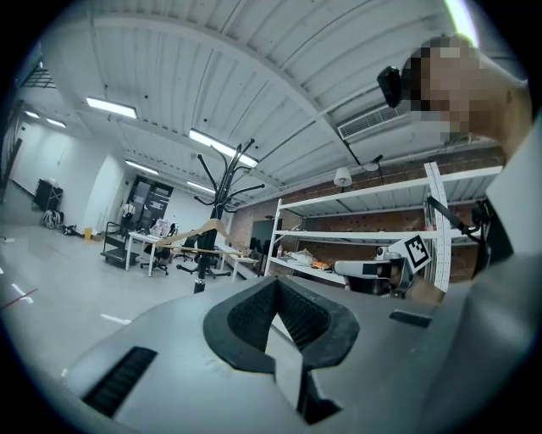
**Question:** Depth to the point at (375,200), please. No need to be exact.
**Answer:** 1.2 m.

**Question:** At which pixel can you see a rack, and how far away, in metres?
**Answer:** (222,188), 0.6 m

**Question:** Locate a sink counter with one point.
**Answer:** No sink counter in view.

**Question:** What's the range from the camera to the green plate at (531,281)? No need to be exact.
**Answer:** Not in this picture.

